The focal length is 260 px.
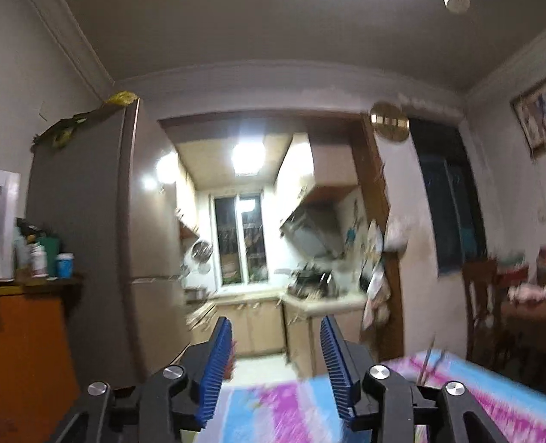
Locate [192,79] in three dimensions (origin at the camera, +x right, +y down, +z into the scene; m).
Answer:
(-0.564, -1.026, 1.623)

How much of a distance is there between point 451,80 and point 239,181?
2.888m

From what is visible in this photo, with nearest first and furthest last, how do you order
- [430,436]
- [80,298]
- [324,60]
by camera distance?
[430,436], [80,298], [324,60]

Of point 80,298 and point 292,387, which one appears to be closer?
point 292,387

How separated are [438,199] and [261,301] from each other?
224.9cm

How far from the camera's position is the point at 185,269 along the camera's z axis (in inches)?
134.04

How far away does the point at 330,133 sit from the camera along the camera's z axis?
195.9 cm

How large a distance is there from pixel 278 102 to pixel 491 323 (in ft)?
7.780

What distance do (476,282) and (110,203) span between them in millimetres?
2361

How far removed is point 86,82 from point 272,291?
3.005m

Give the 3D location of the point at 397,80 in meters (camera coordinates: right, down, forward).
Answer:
(1.044, -1.241, 1.851)

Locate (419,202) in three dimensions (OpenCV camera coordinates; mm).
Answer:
(1032, -157, 1668)

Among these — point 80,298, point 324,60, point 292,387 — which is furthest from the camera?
point 324,60

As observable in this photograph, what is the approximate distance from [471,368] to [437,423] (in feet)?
2.558

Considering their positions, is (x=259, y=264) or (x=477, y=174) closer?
(x=477, y=174)

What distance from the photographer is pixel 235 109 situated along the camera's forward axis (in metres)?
1.634

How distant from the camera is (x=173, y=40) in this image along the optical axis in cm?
131.7

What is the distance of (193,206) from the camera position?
325.1cm

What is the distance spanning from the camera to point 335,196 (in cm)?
222.7

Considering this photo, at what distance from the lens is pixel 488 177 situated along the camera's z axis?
1861 millimetres

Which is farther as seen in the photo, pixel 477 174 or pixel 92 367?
pixel 477 174

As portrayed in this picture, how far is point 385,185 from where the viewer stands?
5.405 ft

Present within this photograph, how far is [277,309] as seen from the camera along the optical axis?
9.958 feet
